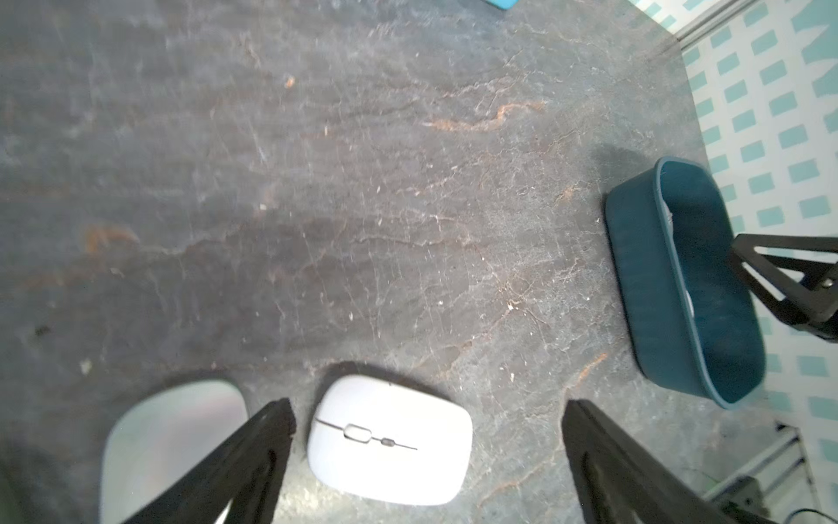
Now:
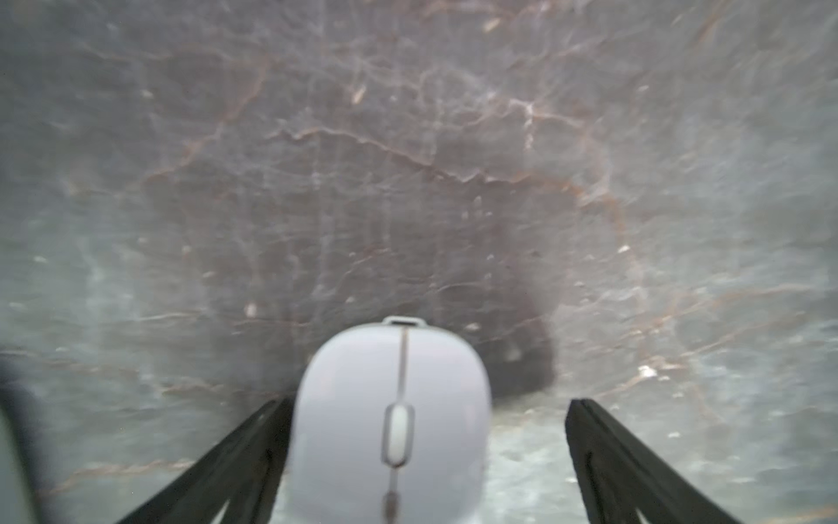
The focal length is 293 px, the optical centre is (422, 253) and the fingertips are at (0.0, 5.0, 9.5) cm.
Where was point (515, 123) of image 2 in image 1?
[433, 222]
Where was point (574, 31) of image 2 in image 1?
[442, 191]
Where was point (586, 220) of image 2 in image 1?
[467, 251]
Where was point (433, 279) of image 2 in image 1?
[420, 285]
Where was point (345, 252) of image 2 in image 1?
[385, 282]
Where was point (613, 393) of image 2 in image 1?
[501, 320]
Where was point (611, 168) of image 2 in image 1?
[468, 231]
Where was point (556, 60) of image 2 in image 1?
[440, 200]
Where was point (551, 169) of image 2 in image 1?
[449, 235]
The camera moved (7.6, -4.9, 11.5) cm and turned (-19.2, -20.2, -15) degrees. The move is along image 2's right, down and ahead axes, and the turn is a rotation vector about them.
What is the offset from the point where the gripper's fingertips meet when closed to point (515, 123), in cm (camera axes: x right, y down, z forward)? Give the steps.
In image 1: (433, 222)
Lens distortion: small
Corrected for the turn = (433, 222) rotated by (19.2, 20.2, 15) degrees = (574, 127)
Shift in x = 574 - 515 = 59 px
Pixels from centre = 574 - 422 = 152 px
Depth = (focal length * move right - pixels from centre * move ahead) / shift = (293 * 7.6 - 152 * 11.5) / 59 = (2226.8 - 1748) / 59 = 478.8 / 59 = 8.1 cm
Right of the camera: about 2.6 cm
Down from the camera: about -3.4 cm
From the fingertips = (right, down, depth) - fingertips = (2.6, -3.4, 8.1) - (0.0, 5.0, 9.5) = (2.6, -8.4, -1.4) cm
Would closing now pinch that exact spot? no
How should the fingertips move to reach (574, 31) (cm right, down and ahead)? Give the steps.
In image 1: (442, 191)
Lens distortion: small
Corrected for the turn = (442, 191) rotated by (19.2, 20.2, 15) degrees = (600, 87)
Shift in y = 87 - 31 = 56 px
Pixels from centre = 87 - 253 = -166 px
Depth = (focal length * move down - pixels from centre * move ahead) / shift = (293 * (-4.9) - (-166) * 11.5) / 56 = (-1435.7 - (-1909)) / 56 = 473.3 / 56 = 8.5 cm
Right of the camera: about 4.4 cm
Down from the camera: about -6.1 cm
From the fingertips = (right, down, depth) - fingertips = (4.4, -6.1, 8.5) - (0.0, 5.0, 9.5) = (4.4, -11.1, -1.0) cm
Would closing now pinch that exact spot? no
